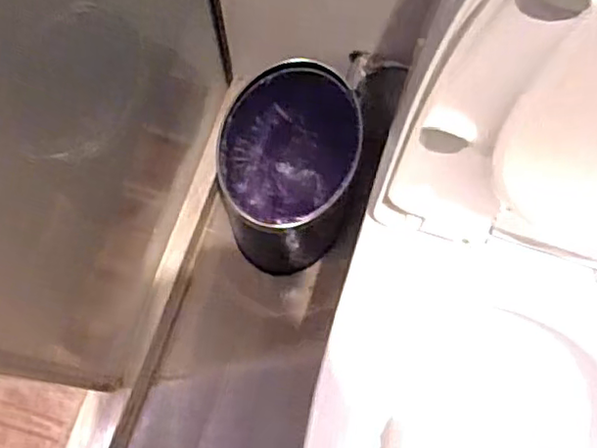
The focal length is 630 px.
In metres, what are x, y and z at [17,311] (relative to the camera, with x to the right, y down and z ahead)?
(-0.440, 0.137, 0.984)

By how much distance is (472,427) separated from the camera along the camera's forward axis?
30.63 inches

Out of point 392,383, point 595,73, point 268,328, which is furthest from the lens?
point 268,328

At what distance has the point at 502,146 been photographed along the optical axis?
0.499 m

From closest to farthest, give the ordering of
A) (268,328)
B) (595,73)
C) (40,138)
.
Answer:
(595,73) → (40,138) → (268,328)

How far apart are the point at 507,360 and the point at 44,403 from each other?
69.2cm

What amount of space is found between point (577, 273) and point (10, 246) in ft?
2.644

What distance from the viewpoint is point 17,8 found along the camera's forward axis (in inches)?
34.85

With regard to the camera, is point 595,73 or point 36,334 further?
point 36,334

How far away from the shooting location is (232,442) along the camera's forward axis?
0.996 meters

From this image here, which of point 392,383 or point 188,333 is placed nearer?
point 392,383

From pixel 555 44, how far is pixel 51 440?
901mm

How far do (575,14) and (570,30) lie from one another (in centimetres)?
1.5

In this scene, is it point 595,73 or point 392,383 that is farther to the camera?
point 392,383

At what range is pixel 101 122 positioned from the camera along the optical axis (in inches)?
39.81

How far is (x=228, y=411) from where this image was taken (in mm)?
1014

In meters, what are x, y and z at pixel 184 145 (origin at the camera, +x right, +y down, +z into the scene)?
(-0.196, -0.136, 1.082)

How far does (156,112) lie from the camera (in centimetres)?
105.5

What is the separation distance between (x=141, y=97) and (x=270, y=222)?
1.185 feet

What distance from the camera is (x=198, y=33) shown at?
1.052 metres

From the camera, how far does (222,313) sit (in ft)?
3.460

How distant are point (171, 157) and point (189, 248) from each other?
6.28 inches

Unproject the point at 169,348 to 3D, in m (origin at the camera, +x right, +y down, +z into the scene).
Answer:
(-0.211, 0.205, 1.032)
